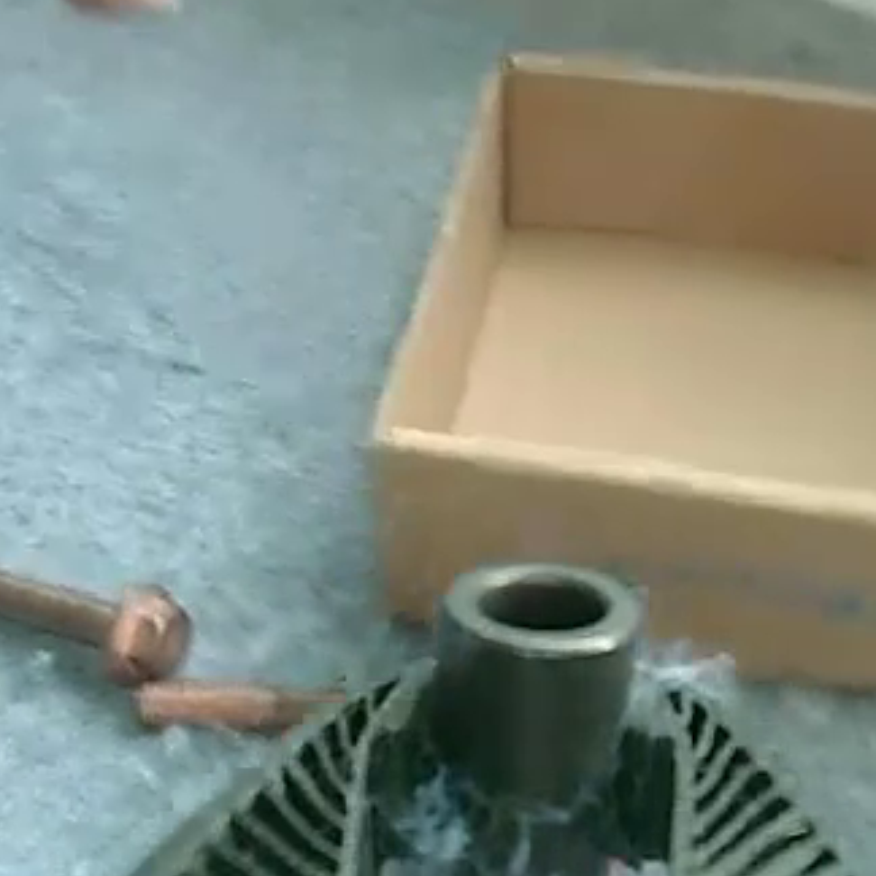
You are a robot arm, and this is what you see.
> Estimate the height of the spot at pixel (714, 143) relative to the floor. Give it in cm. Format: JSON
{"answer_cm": 4.0}
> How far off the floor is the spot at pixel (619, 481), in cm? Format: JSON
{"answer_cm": 5.5}
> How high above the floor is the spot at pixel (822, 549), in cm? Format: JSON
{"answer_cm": 4.4}
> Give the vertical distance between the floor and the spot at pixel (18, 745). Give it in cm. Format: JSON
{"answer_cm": 0.0}
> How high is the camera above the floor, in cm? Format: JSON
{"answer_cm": 22.1}
